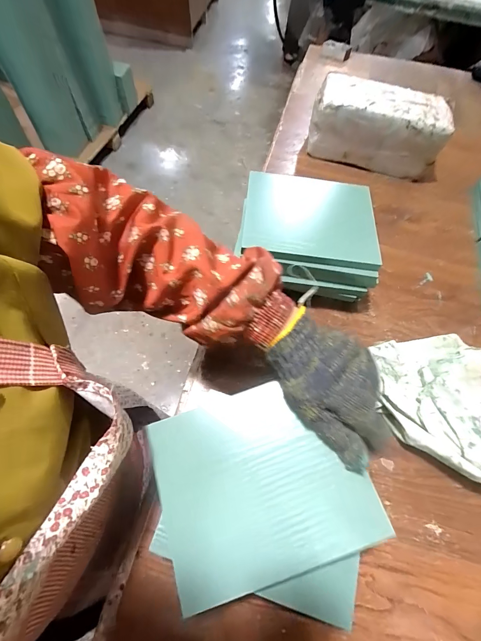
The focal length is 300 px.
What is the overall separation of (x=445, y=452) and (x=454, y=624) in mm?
152

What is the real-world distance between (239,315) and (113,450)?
0.433 ft

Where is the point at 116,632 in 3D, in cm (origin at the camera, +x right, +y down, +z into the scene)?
(-11.0, 27.7, 26.5)

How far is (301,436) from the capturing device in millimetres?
268

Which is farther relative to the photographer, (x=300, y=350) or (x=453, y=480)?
(x=453, y=480)

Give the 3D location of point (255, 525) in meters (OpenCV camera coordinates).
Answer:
(0.013, 0.170, 0.247)

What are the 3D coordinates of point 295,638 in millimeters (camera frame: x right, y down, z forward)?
(50, 286, 268)

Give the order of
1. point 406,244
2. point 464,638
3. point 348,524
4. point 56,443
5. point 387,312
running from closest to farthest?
point 56,443
point 348,524
point 464,638
point 387,312
point 406,244

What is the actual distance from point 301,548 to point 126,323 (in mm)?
1215

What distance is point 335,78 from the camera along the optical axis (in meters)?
0.496

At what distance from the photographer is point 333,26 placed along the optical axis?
77.0 centimetres

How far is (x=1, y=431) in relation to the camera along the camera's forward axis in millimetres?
163

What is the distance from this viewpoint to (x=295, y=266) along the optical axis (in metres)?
0.367

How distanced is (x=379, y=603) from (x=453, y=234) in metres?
0.521

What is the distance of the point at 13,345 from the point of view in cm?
17.5

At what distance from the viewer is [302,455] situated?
0.263 meters

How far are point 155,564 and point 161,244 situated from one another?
0.979 ft

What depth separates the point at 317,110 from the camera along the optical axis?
48.8cm

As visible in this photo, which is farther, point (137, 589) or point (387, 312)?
point (387, 312)

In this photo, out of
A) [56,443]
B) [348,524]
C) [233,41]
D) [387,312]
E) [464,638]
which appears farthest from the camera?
[233,41]

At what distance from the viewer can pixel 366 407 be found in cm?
22.9

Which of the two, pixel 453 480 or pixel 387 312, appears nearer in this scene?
pixel 453 480

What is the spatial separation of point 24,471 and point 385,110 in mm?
621
